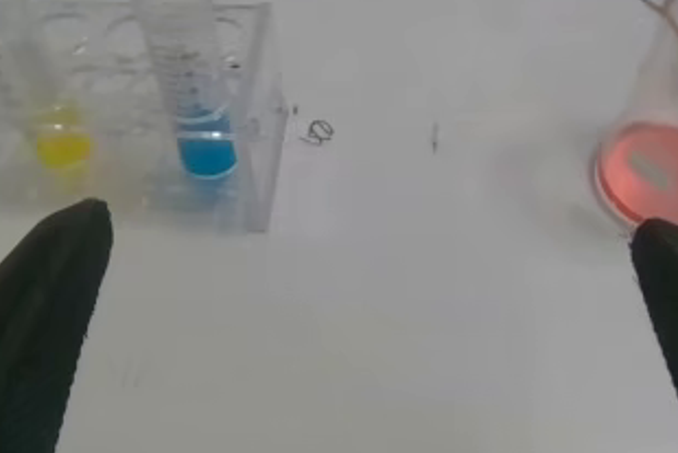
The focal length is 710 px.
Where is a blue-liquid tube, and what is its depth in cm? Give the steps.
Position in the image: (173, 1)
Endpoints: (157, 79), (222, 66)
Size in pixels = √((222 - 157)² + (79 - 66)²) = 66 px
Real size ≈ 2.6 cm
Distance = focal length × real size / size in pixels = 710 × 2.6 / 66 = 28.0 cm
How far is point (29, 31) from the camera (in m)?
0.282
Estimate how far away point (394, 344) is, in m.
0.319
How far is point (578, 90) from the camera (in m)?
0.397
